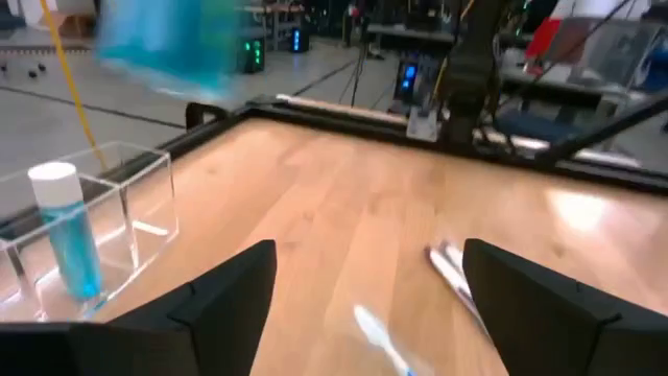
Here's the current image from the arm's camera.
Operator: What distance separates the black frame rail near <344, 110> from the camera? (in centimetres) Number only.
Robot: 67.5
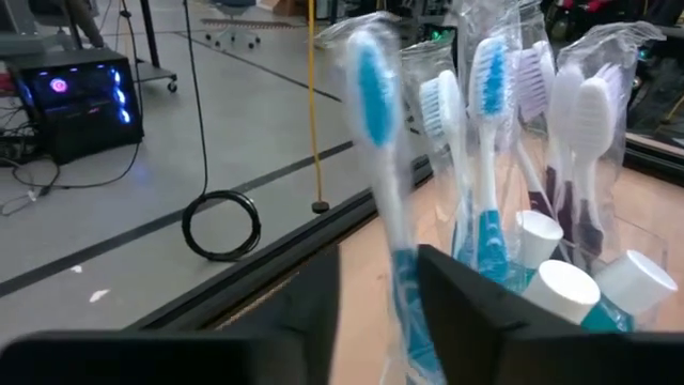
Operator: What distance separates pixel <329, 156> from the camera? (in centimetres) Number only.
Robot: 211.3
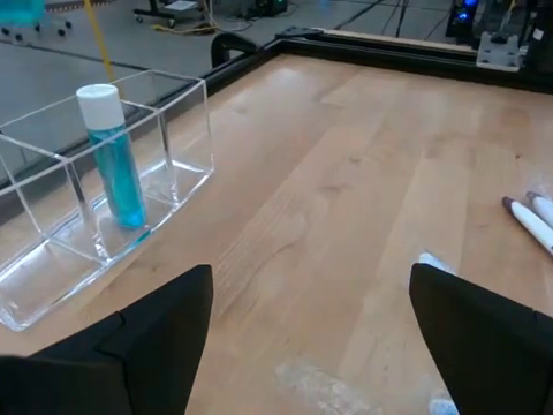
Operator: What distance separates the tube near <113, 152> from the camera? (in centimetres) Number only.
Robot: 22.4
